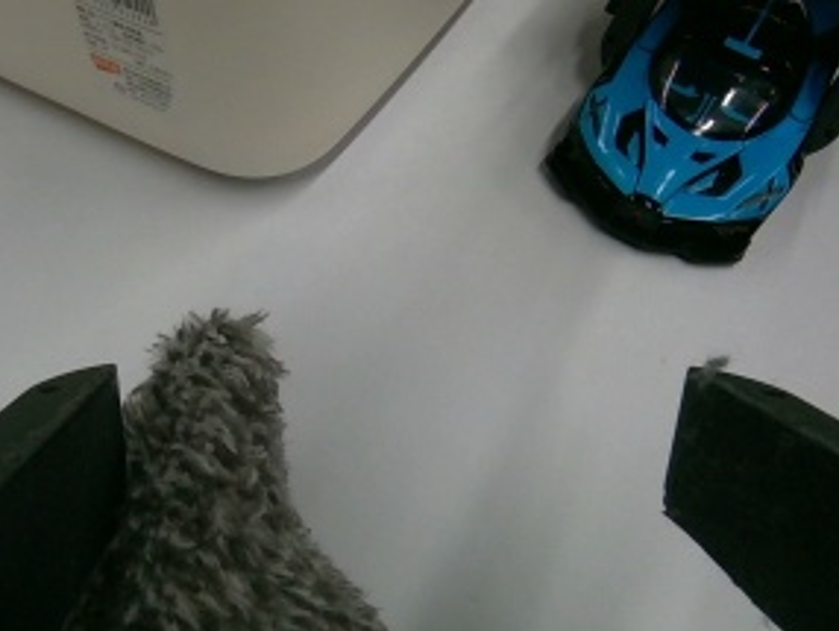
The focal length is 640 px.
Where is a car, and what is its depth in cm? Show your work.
Pixel: (676, 159)
Opposite edges: (602, 52), (803, 147)
Size in pixels = √((803 − 602)² + (147 − 52)²) = 222 px
True size ≈ 7.3 cm
Depth = focal length × true size / size in pixels = 640 × 7.3 / 222 = 21.0 cm
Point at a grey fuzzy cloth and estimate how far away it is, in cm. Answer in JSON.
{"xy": [221, 617], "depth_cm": 7.9}
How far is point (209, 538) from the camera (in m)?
0.084
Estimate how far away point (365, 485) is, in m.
0.155
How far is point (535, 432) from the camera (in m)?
0.165
